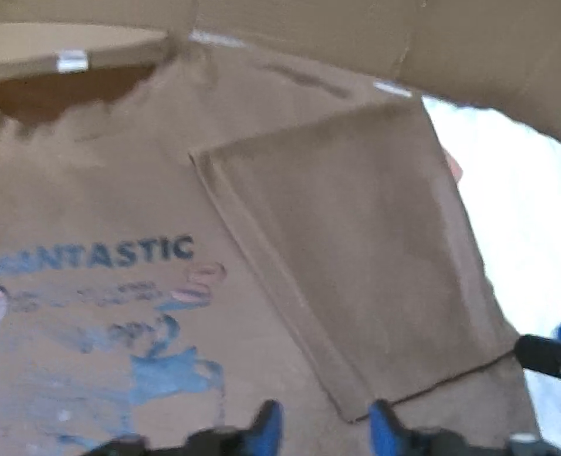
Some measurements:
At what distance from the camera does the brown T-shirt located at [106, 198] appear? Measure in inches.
around 9.6 inches
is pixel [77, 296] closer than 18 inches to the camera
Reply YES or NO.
YES
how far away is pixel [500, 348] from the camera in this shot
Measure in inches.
around 8.9 inches
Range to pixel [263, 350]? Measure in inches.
around 8.1 inches
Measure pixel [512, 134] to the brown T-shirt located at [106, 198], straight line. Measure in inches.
around 13.5 inches
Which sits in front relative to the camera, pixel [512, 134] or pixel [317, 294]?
pixel [317, 294]
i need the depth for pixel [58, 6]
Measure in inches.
around 16.1 inches
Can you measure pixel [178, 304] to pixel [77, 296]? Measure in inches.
around 2.2 inches
